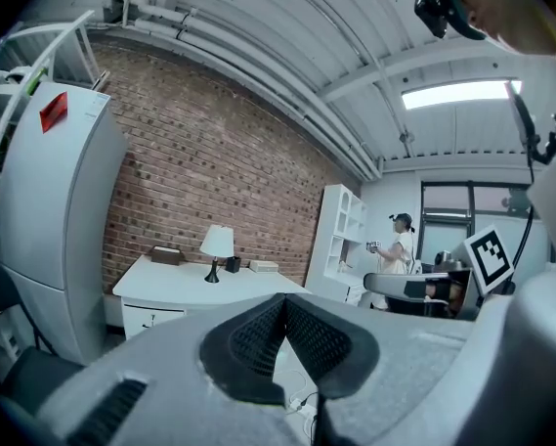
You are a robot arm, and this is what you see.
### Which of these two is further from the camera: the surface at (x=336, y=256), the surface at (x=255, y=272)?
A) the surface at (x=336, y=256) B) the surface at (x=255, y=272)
A)

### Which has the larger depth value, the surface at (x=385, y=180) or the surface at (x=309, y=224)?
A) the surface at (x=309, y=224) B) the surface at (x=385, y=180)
B)

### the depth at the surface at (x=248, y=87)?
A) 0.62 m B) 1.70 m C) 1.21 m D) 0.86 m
C)

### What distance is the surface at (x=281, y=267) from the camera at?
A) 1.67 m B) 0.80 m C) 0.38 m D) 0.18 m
A)

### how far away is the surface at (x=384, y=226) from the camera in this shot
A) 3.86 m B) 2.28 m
B)

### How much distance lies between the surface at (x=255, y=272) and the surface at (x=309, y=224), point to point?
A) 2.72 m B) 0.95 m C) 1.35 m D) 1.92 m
B)

